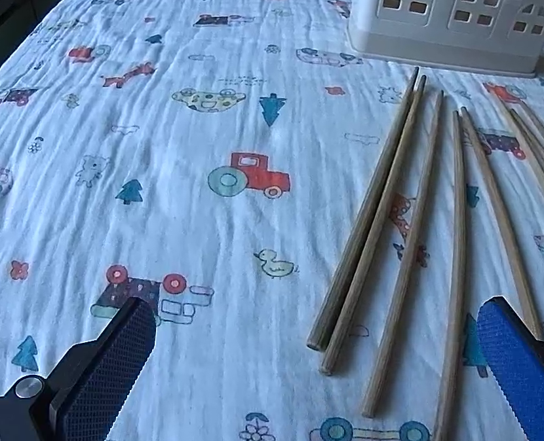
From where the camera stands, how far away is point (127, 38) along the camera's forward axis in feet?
1.101

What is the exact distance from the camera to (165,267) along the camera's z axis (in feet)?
0.632

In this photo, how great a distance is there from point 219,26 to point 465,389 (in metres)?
0.351

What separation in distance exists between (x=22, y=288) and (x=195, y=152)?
129mm

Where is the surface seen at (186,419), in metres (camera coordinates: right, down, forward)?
(-0.037, 0.082, 0.149)

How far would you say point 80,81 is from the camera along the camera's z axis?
29.1 cm

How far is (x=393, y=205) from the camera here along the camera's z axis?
21.9 centimetres

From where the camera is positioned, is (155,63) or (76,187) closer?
(76,187)

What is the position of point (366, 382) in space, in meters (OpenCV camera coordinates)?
(0.039, 0.070, 0.160)

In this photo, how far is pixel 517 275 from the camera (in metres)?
0.183

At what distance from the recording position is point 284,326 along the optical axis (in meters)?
0.175

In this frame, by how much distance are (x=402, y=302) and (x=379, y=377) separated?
3.9 centimetres

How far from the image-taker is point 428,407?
5.95 inches

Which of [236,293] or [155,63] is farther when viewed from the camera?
[155,63]

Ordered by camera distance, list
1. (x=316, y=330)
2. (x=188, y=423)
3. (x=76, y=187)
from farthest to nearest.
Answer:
1. (x=76, y=187)
2. (x=316, y=330)
3. (x=188, y=423)

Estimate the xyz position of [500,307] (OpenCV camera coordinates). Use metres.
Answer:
(0.062, 0.025, 0.097)

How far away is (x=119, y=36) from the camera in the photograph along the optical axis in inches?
13.34

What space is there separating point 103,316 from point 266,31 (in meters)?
0.284

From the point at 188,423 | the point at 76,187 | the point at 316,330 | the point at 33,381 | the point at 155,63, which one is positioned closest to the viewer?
the point at 33,381

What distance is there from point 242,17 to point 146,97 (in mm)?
153

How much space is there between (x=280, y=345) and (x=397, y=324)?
0.173 ft

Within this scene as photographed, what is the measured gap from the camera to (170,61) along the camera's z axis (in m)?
0.308

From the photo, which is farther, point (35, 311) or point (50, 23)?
point (50, 23)
